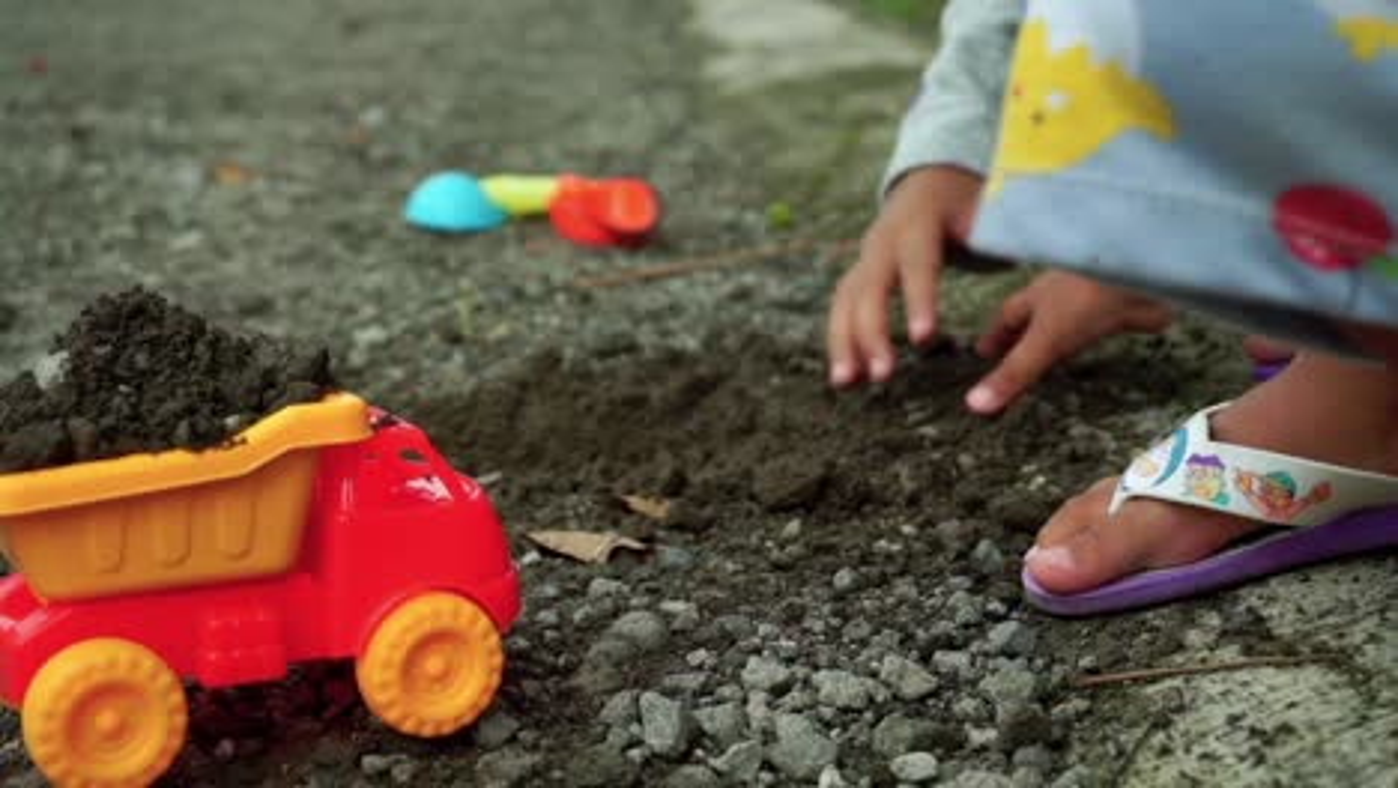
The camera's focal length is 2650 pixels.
Question: how long the dry leaf @ [586, 544] is? Measure in centimetres. Answer in a sentence.
Answer: The longest measurement of the dry leaf @ [586, 544] is around 4.8 cm.

Question: I need the width of the yellow toy wheel @ [431, 667]. Measure in centimetres. Answer in a sentence.
Answer: The real-world width of the yellow toy wheel @ [431, 667] is close to 5.0 cm.

Question: Can you measure the yellow toy wheel @ [431, 667] to the dry leaf @ [586, 544]? Measure in centimetres. Answer in a sentence.
Answer: The dry leaf @ [586, 544] lies at a distance from the yellow toy wheel @ [431, 667] of about 16.0 cm.

Question: Which object lies further away from the lens, the dry leaf @ [586, 544] or the blue toy shovel @ [452, 204]? Answer in a sentence.
Answer: As for the dry leaf @ [586, 544] and the blue toy shovel @ [452, 204], the farther away is the blue toy shovel.

